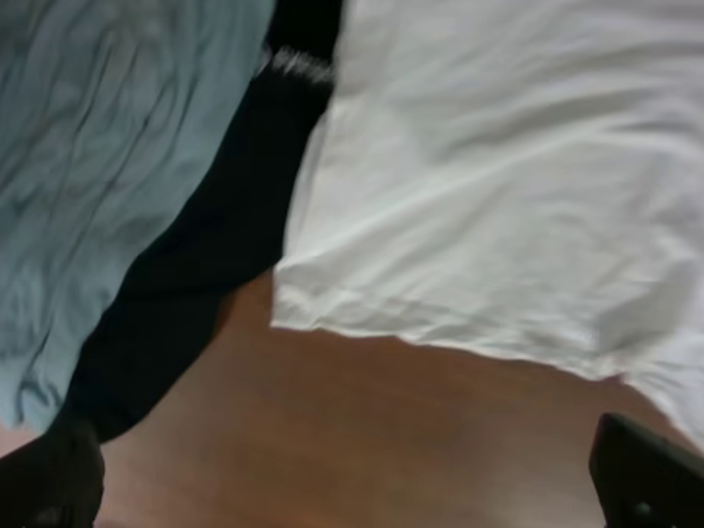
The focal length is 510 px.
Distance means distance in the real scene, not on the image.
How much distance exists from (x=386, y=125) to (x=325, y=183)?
2.43 inches

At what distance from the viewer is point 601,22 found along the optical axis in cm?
36.1

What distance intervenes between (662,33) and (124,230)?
0.42 m

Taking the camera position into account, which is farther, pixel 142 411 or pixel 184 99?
pixel 142 411

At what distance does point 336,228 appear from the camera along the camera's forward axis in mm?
389

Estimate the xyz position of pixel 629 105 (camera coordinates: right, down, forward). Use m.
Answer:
(0.202, -0.115, 0.367)

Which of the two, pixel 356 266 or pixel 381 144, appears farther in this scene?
pixel 356 266

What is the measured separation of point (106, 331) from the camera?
1.260ft

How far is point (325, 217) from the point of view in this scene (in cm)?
38.5

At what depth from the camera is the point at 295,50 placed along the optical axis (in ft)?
1.19

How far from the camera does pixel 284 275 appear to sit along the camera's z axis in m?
0.40

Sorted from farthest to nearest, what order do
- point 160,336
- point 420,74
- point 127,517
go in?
point 127,517
point 160,336
point 420,74

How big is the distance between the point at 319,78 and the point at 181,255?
0.540 ft

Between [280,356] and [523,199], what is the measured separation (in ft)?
0.74

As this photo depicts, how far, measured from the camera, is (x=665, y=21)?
14.14 inches

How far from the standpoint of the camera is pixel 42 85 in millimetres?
376

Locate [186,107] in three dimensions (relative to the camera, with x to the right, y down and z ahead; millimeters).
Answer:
(-120, -114, 366)

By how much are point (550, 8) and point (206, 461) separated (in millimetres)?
440

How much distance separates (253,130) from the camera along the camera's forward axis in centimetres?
36.9

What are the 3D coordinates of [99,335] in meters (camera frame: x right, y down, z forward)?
(-0.193, 0.054, 0.384)

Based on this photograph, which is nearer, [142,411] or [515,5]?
[515,5]

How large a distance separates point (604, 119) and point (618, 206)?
2.56 inches

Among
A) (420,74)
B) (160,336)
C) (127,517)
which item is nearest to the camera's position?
(420,74)
